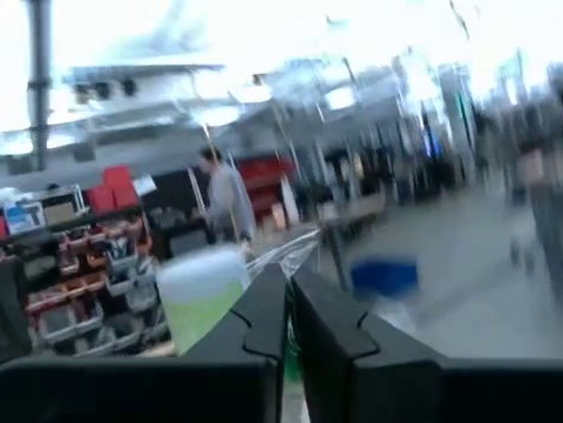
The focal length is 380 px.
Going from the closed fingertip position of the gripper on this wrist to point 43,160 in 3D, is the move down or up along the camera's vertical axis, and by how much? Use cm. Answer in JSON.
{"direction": "up", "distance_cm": 58.1}

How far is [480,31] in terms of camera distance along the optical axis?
14.241 feet

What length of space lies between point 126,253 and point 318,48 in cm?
365.9

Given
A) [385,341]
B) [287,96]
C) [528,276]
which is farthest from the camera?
[287,96]

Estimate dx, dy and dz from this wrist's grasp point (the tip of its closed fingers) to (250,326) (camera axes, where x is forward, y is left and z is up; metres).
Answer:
(-0.041, 0.007, -0.001)

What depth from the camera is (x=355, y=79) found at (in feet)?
16.071

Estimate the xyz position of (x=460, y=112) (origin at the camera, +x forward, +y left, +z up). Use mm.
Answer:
(4736, -2125, 1186)

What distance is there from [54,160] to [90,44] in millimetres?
1313

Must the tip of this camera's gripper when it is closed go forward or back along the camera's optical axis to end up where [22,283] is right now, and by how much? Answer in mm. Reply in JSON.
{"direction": "forward", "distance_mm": 190}

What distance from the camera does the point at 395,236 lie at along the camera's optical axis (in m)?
4.751

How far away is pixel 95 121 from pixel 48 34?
100.2 centimetres

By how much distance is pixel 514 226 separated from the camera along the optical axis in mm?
4216

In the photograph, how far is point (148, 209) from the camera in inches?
97.87

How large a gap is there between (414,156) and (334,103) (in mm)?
1216

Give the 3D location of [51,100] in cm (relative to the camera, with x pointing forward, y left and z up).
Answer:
(396.7, 253.5, 122.2)

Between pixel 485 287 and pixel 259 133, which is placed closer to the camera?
pixel 485 287

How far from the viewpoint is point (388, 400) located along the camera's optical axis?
0.047 meters

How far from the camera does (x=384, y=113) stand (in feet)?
16.382

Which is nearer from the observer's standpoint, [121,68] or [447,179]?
[121,68]

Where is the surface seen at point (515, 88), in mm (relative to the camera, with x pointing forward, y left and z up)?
(4209, -2451, 1292)

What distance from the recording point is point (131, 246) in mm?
2262

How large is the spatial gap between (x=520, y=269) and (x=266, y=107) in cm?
316.5

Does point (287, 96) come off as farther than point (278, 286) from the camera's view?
Yes

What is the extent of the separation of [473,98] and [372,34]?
141.9 cm

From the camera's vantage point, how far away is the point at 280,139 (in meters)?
4.791

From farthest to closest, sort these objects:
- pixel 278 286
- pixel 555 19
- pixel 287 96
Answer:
pixel 287 96, pixel 555 19, pixel 278 286

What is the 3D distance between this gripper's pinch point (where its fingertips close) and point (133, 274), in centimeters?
235.0
